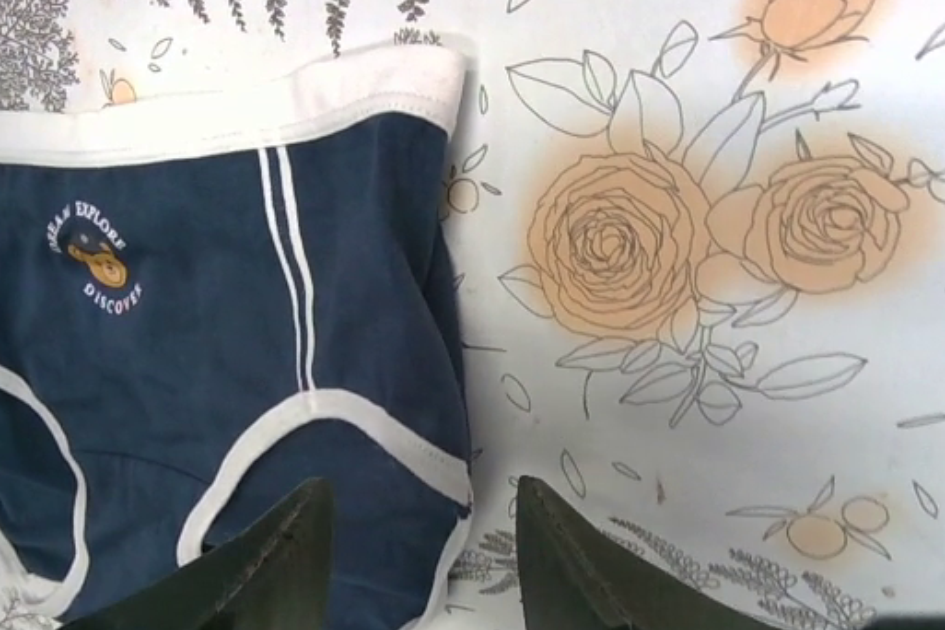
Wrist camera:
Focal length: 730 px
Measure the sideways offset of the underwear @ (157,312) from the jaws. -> left by 0.085 meters
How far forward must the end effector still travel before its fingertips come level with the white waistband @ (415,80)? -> 0.083 meters
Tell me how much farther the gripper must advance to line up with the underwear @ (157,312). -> 0.087 meters
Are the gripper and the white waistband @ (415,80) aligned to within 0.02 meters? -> no
